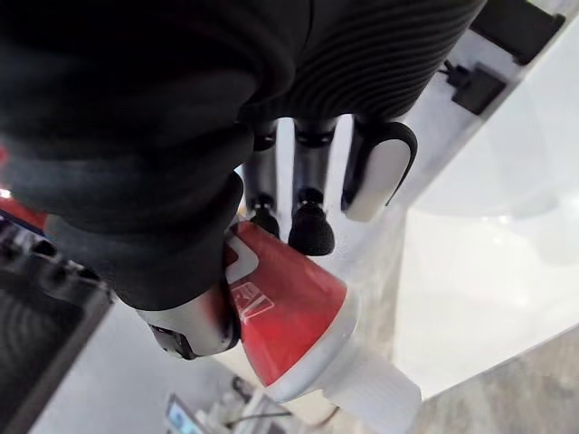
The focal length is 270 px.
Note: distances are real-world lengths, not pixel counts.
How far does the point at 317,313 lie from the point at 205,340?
0.109ft

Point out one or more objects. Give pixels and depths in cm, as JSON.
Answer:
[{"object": "white screw cap", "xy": [380, 388], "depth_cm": 7.5}]

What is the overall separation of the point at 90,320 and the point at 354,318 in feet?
0.43

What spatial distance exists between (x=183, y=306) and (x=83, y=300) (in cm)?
9.7

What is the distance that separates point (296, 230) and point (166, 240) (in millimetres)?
85

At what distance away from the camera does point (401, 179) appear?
0.346ft

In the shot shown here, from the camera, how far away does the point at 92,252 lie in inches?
2.07

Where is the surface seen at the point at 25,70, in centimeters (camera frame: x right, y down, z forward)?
(-3.2, -1.9, 3.3)

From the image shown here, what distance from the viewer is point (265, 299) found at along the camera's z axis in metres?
0.08

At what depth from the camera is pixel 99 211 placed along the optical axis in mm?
46

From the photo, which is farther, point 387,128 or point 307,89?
point 387,128

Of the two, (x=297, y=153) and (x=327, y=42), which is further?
(x=297, y=153)

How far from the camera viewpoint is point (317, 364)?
0.07 meters

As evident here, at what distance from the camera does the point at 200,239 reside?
57 millimetres

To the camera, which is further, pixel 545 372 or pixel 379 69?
pixel 545 372

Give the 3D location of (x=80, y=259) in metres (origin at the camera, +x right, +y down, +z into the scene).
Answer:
(-0.042, 0.007, 0.057)

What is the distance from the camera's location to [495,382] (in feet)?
0.40

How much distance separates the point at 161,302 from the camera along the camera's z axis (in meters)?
0.07
